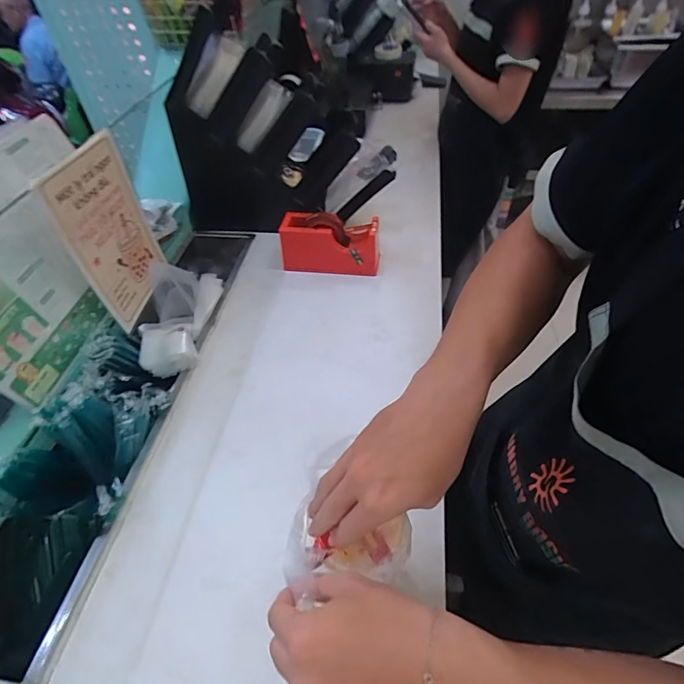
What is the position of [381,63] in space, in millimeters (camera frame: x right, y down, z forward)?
(143, -1012, 1541)

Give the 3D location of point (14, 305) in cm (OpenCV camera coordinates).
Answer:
(-48.6, -5.4, 63.0)

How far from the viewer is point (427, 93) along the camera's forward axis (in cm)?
159.8

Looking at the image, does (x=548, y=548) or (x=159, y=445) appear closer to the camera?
(x=548, y=548)

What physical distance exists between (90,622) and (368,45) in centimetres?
179.4

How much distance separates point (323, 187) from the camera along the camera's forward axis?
95.4cm

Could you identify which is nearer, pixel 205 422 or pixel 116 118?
pixel 205 422

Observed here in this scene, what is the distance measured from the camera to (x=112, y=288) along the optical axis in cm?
76.9

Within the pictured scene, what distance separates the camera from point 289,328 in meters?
0.81

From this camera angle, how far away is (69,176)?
64.3 centimetres

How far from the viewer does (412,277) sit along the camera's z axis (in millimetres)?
852

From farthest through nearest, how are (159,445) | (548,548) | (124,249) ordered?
(124,249), (159,445), (548,548)

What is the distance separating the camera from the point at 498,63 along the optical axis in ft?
3.37

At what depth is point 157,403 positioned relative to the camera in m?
0.67

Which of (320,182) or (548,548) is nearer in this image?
(548,548)

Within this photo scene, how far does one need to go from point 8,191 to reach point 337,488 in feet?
2.22

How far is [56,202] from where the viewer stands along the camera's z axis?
2.065ft

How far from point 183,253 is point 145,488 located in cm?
57.4

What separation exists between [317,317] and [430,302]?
22.0cm

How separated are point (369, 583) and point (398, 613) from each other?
1.23 inches

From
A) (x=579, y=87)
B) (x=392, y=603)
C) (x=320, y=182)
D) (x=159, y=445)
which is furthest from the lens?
(x=579, y=87)

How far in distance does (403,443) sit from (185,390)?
523 mm

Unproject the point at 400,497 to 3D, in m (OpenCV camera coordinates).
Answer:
(0.040, 0.107, 0.293)
